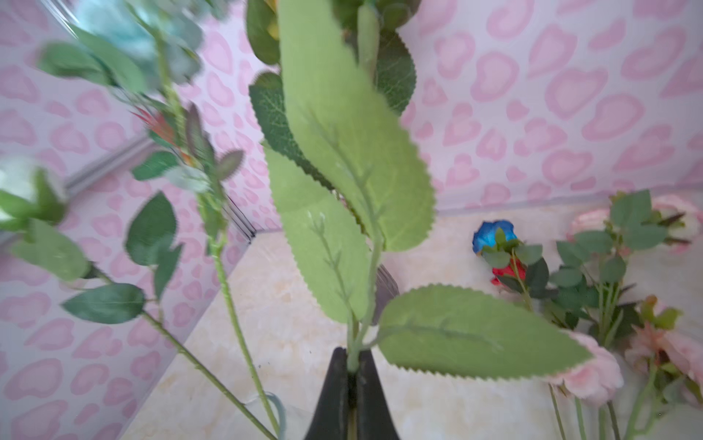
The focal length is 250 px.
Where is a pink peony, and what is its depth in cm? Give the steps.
Position in the image: (591, 381)
Opposite edges: (574, 395), (600, 346)
Size in the image = √((600 − 574)² + (395 − 346)²) = 55 px
Physical size ≈ 5.8 cm
Depth = focal length × physical size / size in the image = 250 × 5.8 / 55 = 26.4 cm
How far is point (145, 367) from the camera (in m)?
0.63
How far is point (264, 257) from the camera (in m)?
0.74
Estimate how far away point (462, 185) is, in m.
0.55
